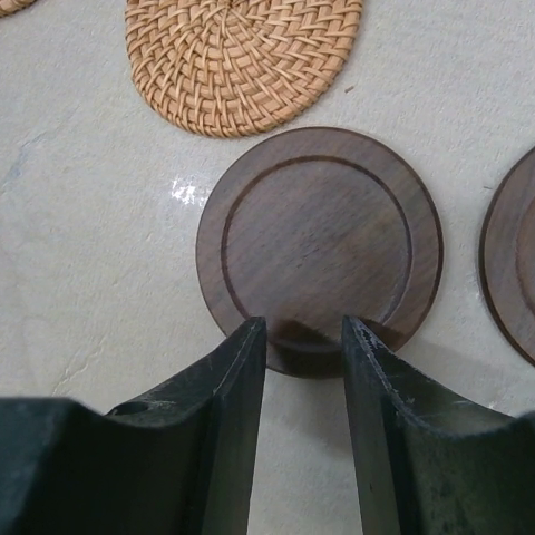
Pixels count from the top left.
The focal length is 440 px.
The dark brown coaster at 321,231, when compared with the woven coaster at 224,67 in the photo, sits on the right.
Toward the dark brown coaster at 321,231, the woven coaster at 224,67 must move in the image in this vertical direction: down.
